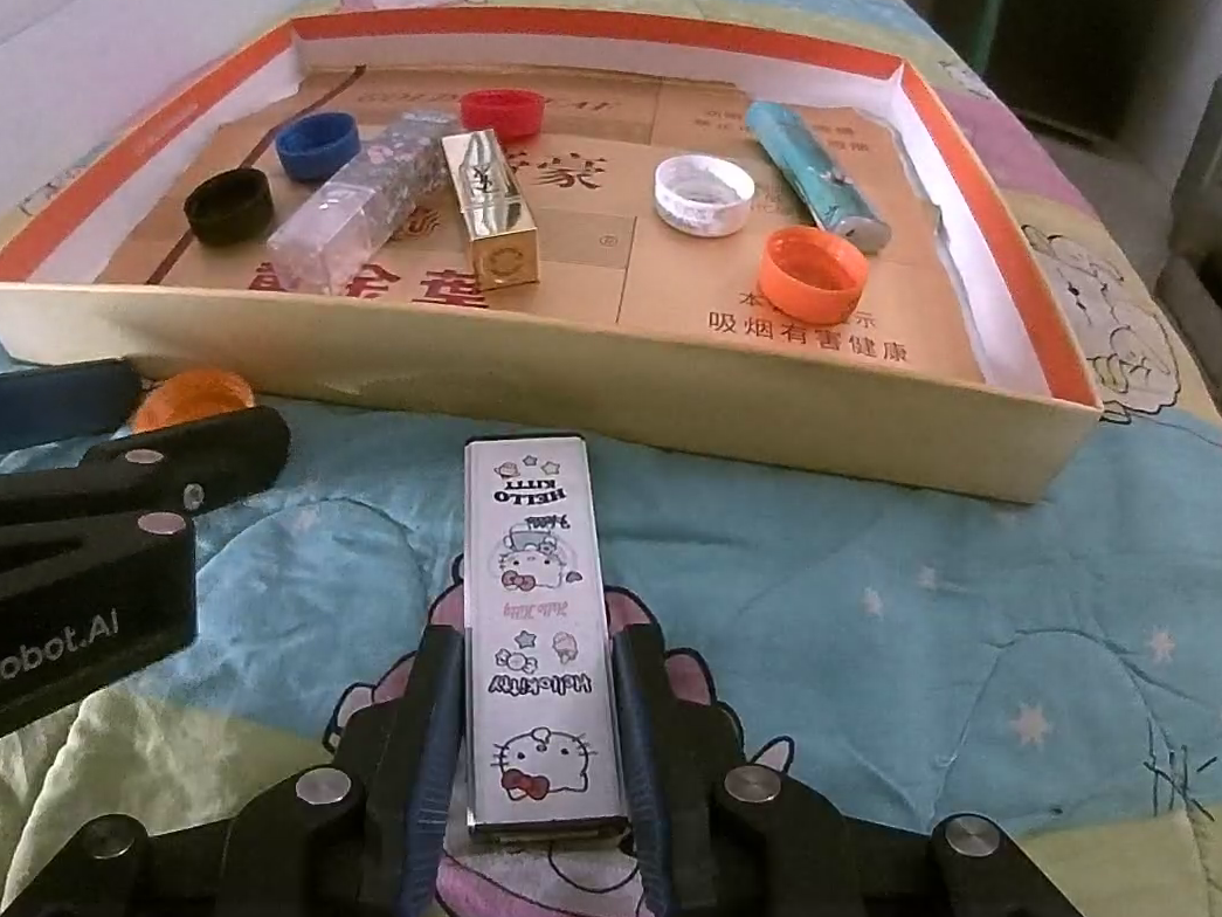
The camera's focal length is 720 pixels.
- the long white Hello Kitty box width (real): 0.024 metres
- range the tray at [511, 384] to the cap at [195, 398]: 0.076 metres
